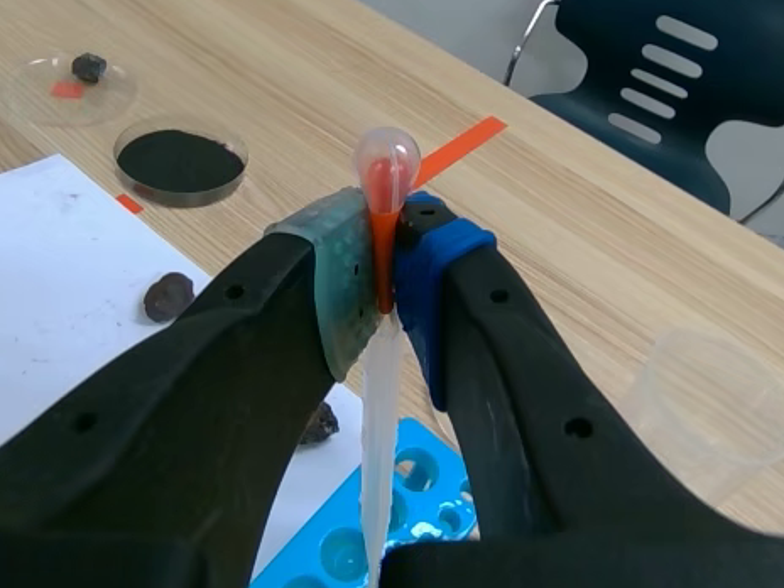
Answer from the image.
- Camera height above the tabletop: 325 mm
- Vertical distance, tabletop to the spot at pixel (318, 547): 71 mm
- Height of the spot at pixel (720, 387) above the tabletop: 75 mm
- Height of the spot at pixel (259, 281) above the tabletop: 255 mm
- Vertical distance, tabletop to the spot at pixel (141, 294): 0 mm
